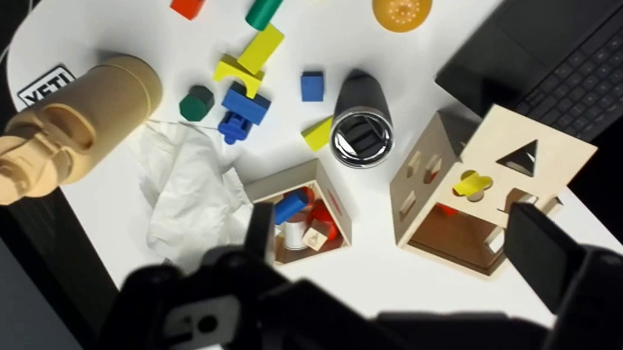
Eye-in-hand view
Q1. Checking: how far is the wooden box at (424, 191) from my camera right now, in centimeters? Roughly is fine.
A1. 52 cm.

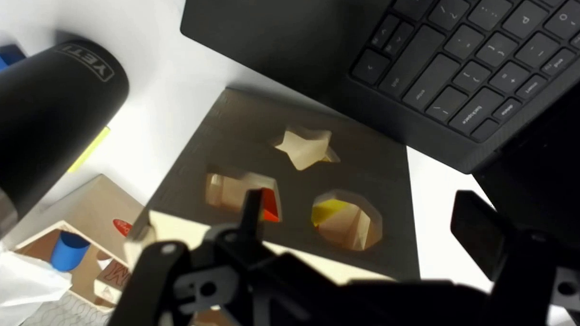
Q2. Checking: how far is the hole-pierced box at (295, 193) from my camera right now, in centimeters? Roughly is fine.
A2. 19 cm.

